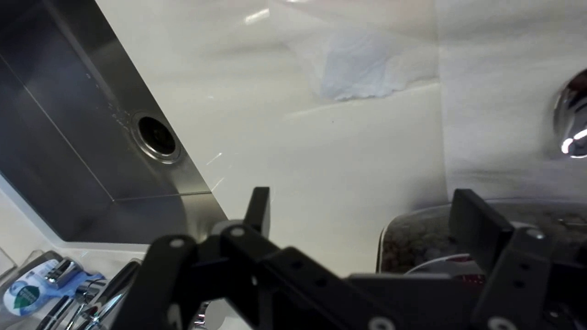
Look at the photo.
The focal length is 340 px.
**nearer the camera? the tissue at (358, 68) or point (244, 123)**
The tissue at (358, 68).

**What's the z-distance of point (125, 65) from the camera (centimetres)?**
59.8 cm.

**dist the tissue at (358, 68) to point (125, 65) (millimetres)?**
506 mm.

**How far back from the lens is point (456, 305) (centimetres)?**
8.5 cm.

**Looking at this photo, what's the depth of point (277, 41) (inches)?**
10.2 in.

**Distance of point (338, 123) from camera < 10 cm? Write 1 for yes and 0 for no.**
0

